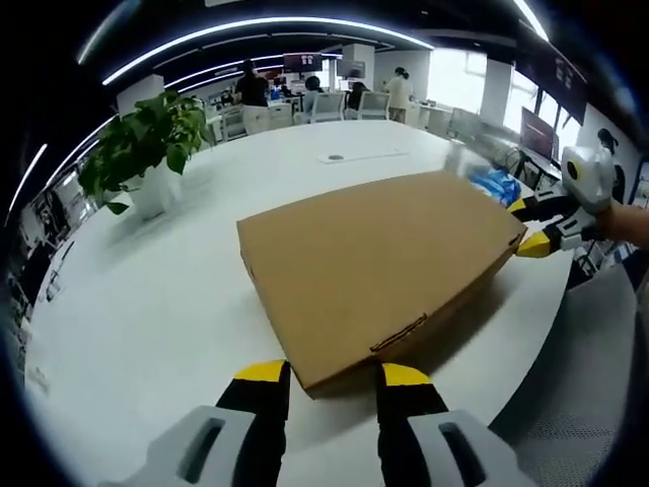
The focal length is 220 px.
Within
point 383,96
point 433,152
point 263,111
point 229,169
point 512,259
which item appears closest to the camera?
point 512,259

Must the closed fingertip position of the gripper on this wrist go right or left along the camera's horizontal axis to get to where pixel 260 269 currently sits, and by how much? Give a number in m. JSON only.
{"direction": "left", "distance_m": 0.047}

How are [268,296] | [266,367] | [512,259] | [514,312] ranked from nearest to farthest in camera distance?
[266,367], [268,296], [514,312], [512,259]

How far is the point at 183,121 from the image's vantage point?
0.303m

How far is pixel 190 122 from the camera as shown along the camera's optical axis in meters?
0.318

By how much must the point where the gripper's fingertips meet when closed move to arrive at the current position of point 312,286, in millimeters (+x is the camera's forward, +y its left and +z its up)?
(1, 10, 37)

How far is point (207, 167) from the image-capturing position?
0.558 metres

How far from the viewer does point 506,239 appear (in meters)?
0.156

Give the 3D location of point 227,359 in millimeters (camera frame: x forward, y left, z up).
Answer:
(181, 108, -97)

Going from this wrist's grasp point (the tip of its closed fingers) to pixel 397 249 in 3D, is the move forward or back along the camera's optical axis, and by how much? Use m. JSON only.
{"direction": "forward", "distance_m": 0.021}

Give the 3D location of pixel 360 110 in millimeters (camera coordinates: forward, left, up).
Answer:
(2312, -349, 2064)

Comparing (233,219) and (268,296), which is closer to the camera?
(268,296)

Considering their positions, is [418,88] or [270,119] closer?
[270,119]

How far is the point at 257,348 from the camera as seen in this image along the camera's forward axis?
7.56 inches

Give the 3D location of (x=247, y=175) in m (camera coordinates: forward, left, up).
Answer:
(0.473, 0.218, 0.223)

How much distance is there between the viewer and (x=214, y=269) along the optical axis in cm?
26.3

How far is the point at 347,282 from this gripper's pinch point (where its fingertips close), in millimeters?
41

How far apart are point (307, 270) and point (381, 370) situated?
0.074 m

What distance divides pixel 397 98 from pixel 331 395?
149.25 inches

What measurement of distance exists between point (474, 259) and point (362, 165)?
1.389ft

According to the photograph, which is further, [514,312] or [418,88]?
[418,88]

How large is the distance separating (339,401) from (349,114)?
10.541 ft

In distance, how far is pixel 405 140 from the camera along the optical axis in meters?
0.708

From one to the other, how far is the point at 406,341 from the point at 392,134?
91.7 cm

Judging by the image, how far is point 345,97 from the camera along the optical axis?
2195 millimetres

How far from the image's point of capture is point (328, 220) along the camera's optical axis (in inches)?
6.61

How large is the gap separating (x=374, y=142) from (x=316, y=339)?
2.394ft
